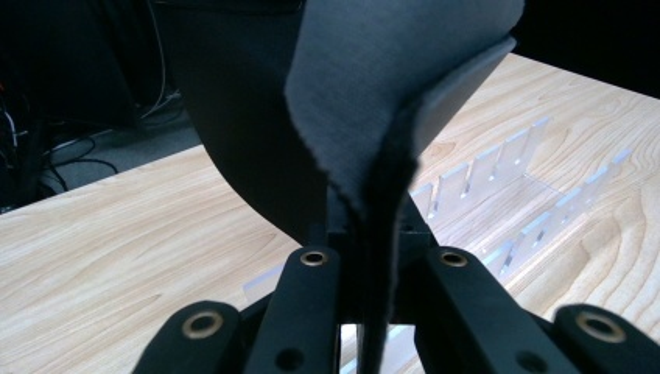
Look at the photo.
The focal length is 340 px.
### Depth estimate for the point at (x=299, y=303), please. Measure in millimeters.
Looks like 61 mm.

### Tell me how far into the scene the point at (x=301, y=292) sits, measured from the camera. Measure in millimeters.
I'd say 64 mm.

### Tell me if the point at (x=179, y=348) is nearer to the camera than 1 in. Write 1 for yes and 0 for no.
0

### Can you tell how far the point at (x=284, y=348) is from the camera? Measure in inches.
It's 2.0 in away.

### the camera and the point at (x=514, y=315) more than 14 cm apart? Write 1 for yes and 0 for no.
0

